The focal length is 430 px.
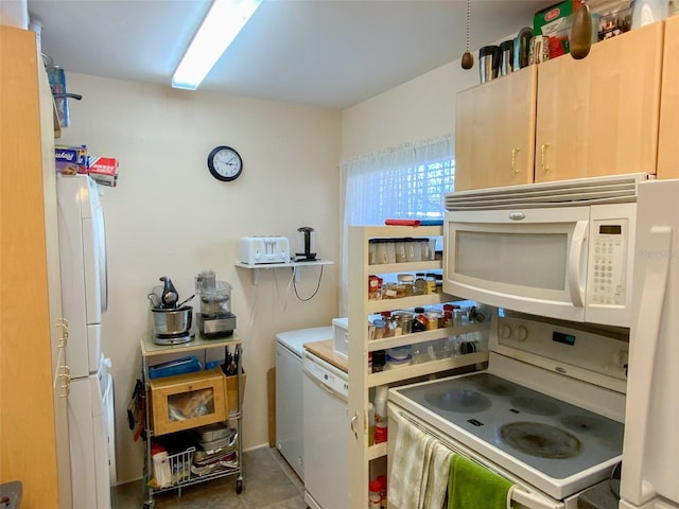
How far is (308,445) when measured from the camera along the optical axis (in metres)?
2.50

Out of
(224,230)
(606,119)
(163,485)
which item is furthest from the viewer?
(224,230)

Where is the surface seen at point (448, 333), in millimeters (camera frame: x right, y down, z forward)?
(477, 347, 1876)

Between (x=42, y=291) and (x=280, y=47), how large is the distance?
1.65m

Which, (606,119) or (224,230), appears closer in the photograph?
(606,119)

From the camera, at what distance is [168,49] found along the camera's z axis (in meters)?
2.18

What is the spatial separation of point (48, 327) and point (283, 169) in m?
2.33

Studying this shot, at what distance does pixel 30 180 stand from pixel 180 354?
6.91 feet

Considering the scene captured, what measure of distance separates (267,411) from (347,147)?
2.14m

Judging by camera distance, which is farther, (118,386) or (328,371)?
(118,386)

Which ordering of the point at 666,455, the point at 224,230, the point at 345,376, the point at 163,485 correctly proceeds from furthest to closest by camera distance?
1. the point at 224,230
2. the point at 163,485
3. the point at 345,376
4. the point at 666,455

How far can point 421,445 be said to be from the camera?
1.50 m

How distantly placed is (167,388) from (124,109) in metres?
1.74

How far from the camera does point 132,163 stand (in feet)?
8.93

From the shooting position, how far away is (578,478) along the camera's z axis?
1145 mm

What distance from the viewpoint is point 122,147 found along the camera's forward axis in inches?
106

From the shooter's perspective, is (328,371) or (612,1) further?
(328,371)

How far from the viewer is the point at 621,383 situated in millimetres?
1479

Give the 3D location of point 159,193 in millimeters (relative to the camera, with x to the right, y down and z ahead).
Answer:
(-1183, -401, 2812)

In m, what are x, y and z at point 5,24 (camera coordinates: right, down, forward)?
(-0.82, -0.57, 1.06)

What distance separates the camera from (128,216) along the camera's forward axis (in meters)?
2.73

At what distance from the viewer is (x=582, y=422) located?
4.90 ft

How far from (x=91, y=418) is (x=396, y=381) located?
1.38m
